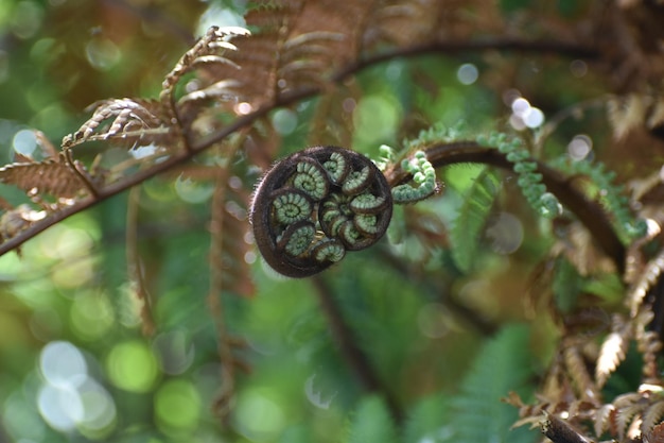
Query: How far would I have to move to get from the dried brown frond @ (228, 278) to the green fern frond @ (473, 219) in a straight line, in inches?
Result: ~6.7 inches
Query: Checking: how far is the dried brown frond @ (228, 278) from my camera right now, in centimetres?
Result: ~68.5 centimetres
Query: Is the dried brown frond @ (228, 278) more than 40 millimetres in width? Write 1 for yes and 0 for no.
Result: 0
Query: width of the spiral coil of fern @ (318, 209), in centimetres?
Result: ~5.2 centimetres
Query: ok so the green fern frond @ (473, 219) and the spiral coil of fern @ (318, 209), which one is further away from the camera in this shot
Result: The green fern frond
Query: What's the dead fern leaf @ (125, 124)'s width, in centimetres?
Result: ~1.9 centimetres
